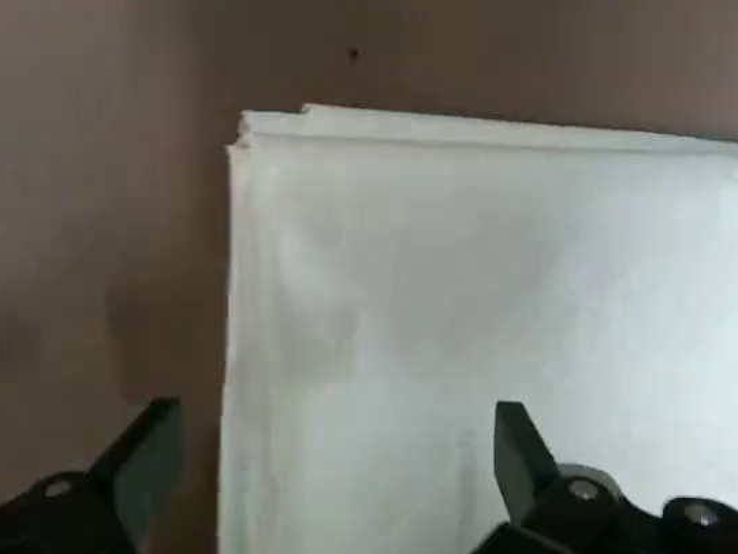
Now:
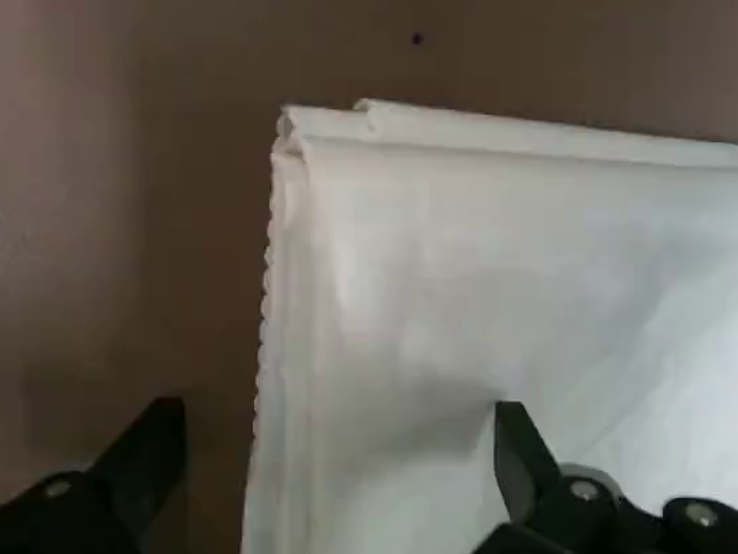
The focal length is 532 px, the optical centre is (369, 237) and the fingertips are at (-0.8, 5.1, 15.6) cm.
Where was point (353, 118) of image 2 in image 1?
[296, 118]
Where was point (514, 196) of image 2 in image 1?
[434, 179]
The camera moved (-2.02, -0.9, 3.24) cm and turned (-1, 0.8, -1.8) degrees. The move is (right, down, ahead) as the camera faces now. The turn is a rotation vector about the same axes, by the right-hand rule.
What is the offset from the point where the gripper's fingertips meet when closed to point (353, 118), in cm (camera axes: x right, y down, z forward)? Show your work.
Same point in image 1: (296, 118)
Lens distortion: small
Corrected for the turn = (296, 118) rotated by (1, -0.8, 1.8) degrees = (292, 106)
Disparity in x = 292 - 353 = -61 px
Pixels from centre = 292 - 369 = -77 px
Depth = (focal length * move right - pixels from centre * move ahead) / disparity = (532 * (-2.02) - (-77) * 3.24) / (-61) = (-1074.64 - (-249.48)) / (-61) = -825.16 / (-61) = 13.5 cm
Right of the camera = (x - centre x) * depth / focal length = (353 - 369) * 13.5 / 532 = -0.4 cm
Down from the camera = (y - centre y) * depth / focal length = (118 - 237) * 13.5 / 532 = -3.0 cm
Offset = (right, down, depth) - fingertips = (-0.4, -3.0, 13.5) - (-0.8, 5.1, 15.6) = (0.4, -8.1, -2.1) cm
Between the fingers? no
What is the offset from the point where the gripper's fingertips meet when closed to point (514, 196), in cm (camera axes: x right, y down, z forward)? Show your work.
Same point in image 1: (434, 179)
Lens distortion: small
Corrected for the turn = (434, 179) rotated by (1, -0.8, 1.8) degrees = (429, 172)
Disparity in x = 429 - 514 = -85 px
Pixels from centre = 429 - 369 = 60 px
Depth = (focal length * move right - pixels from centre * move ahead) / disparity = (532 * (-2.02) - 60 * 3.24) / (-85) = (-1074.64 - 194.4) / (-85) = -1269.04 / (-85) = 14.9 cm
Right of the camera = (x - centre x) * depth / focal length = (514 - 369) * 14.9 / 532 = 4.1 cm
Down from the camera = (y - centre y) * depth / focal length = (196 - 237) * 14.9 / 532 = -1.1 cm
Offset = (right, down, depth) - fingertips = (4.1, -1.1, 14.9) - (-0.8, 5.1, 15.6) = (4.9, -6.2, -0.7) cm
Between the fingers? no
